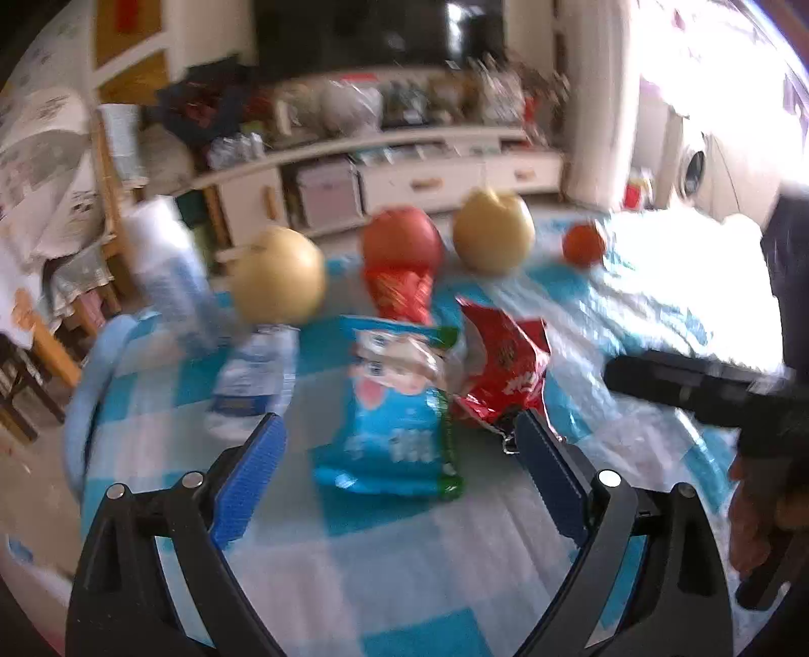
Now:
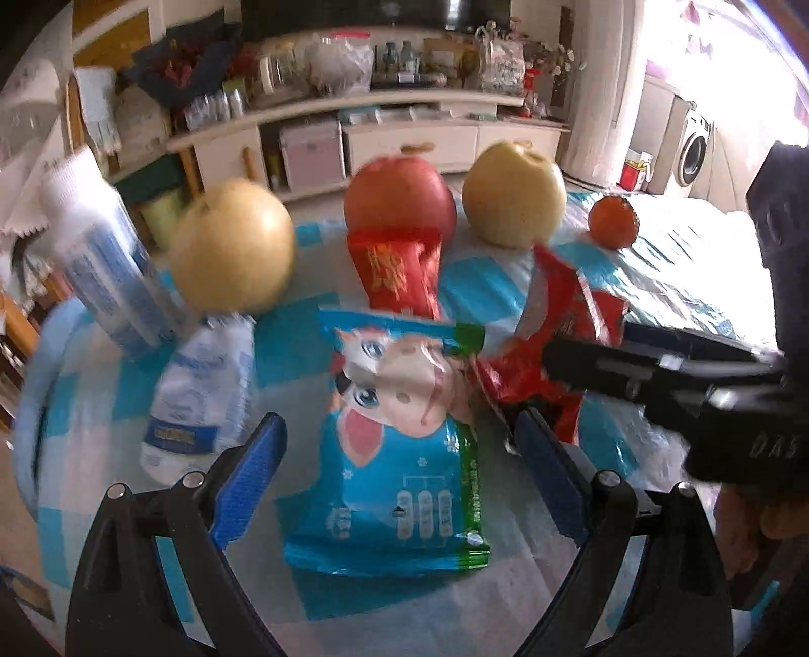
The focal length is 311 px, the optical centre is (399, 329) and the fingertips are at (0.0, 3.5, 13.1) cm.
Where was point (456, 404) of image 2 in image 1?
[436, 377]
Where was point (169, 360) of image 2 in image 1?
[227, 357]
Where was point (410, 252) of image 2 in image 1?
[408, 280]
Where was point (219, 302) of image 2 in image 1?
[268, 316]
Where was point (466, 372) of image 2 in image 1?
[444, 357]
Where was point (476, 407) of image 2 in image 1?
[451, 381]
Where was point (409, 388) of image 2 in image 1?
[404, 365]
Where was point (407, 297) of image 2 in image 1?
[405, 310]
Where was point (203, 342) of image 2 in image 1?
[257, 343]
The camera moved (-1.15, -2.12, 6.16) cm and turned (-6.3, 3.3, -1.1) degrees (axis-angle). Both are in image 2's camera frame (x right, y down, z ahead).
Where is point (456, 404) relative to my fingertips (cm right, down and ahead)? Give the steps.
Match in image 1: (436, 377)
Lens distortion: small
Without the rotation = (436, 377) rotated by (6.3, -3.3, 1.1) degrees = (417, 343)
Parallax in y = 343 − 404 = -61 px
Pixels from centre = 343 − 329 = 14 px
Depth = (focal length × move down − pixels from centre × move ahead) ÷ parallax = (311 × (-2.12) − 14 × 6.16) ÷ (-61) = (-659.32 − 86.24) ÷ (-61) = -745.56 ÷ (-61) = 12.2 cm
Right of the camera = (x − centre x) × depth ÷ focal length = (456 − 399) × 12.2 ÷ 311 = 2.2 cm
Down from the camera = (y − centre y) × depth ÷ focal length = (404 − 329) × 12.2 ÷ 311 = 2.9 cm
From the fingertips = (right, down, depth) − fingertips = (2.2, 2.9, 12.2) − (0.0, 3.5, 13.1) = (2.2, -0.6, -0.9) cm
If I closed now, would that point be between the fingertips? maybe
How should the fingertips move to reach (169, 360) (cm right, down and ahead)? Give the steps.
Match in image 1: (227, 357)
Lens distortion: too large to triangulate
Depth ≈ 15.4 cm
Right of the camera ≈ -14.4 cm
Down from the camera ≈ 1.9 cm
From the fingertips = (right, down, depth) − fingertips = (-14.4, 1.9, 15.4) − (0.0, 3.5, 13.1) = (-14.4, -1.6, 2.3) cm
If I closed now, would that point be between the fingertips? no
